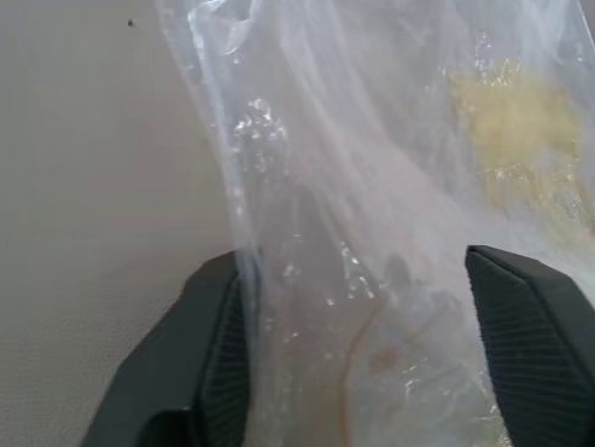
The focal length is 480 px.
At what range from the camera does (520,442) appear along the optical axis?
3.01 inches

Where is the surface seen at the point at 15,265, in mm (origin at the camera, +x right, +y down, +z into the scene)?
(-51, 7, 88)

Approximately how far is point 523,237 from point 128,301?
13.4cm

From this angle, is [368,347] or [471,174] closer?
[368,347]

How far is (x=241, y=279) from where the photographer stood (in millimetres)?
88

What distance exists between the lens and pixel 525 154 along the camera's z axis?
18.3 cm

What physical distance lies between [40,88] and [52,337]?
0.052 m

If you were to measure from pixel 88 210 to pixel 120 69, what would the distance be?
35 millimetres

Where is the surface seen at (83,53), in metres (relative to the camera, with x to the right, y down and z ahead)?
(-0.048, -0.038, 0.110)

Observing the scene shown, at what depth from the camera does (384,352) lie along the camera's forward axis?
4.17 inches

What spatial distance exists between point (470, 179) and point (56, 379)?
0.436ft

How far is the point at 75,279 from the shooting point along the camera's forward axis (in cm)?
9.2

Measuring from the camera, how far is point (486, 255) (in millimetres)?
94

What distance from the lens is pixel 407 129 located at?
15.1 cm

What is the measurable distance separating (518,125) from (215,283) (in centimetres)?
15.0

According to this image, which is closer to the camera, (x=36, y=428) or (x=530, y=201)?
(x=36, y=428)

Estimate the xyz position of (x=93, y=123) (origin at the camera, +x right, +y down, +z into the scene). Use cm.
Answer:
(-4.4, -2.1, 10.5)

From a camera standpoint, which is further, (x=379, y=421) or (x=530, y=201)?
(x=530, y=201)

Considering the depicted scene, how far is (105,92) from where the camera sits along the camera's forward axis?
4.27 inches

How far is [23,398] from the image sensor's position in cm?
8.2
